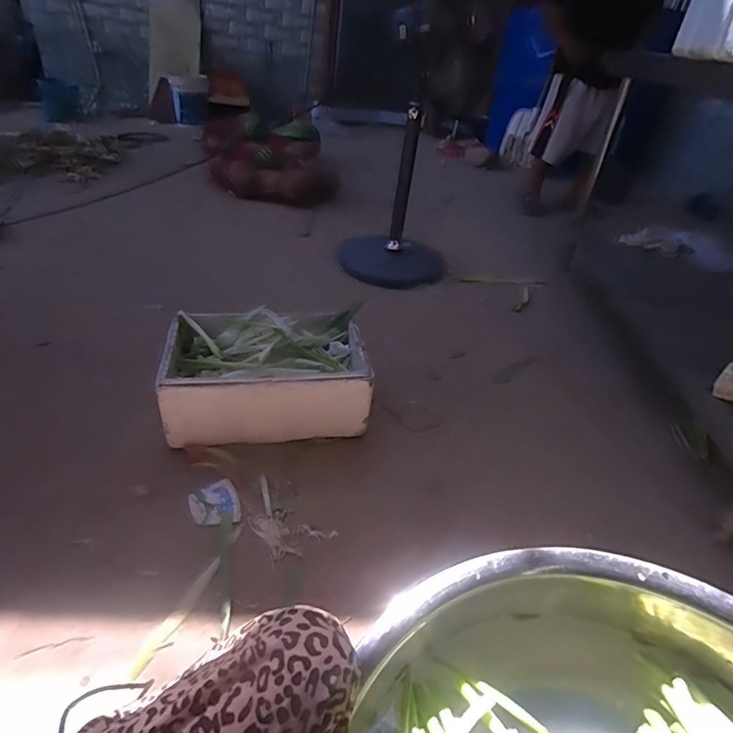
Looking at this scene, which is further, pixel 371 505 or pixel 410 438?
pixel 410 438

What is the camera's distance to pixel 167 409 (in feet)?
3.169

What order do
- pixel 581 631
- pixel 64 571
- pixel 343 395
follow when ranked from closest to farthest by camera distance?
pixel 581 631
pixel 64 571
pixel 343 395

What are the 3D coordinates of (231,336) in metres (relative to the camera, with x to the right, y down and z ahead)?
(-0.343, -0.076, 1.148)

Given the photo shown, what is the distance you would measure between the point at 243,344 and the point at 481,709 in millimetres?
826

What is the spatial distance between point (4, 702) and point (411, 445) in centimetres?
82.9

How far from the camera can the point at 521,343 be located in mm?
1676

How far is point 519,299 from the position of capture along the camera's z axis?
6.110ft

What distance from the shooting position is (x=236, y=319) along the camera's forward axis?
1.193 metres

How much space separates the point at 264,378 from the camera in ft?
3.255

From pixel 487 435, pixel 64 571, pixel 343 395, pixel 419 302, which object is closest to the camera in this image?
pixel 64 571

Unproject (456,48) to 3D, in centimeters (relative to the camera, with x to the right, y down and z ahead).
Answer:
(32.1, -114.5, 165.0)

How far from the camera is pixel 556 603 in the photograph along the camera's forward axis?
2.227 feet

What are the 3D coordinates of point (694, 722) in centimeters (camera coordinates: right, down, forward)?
(41.1, 44.7, 60.9)

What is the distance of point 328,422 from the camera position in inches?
42.41

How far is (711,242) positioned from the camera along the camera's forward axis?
213.4 centimetres

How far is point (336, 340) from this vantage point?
1.215m

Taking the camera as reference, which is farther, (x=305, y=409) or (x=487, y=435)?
(x=487, y=435)

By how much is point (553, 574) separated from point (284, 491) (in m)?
0.526

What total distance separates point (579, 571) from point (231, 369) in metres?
0.767

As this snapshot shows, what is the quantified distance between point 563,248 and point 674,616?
70.25 inches

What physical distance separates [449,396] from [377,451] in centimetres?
33.4

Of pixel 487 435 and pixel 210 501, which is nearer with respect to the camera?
pixel 210 501
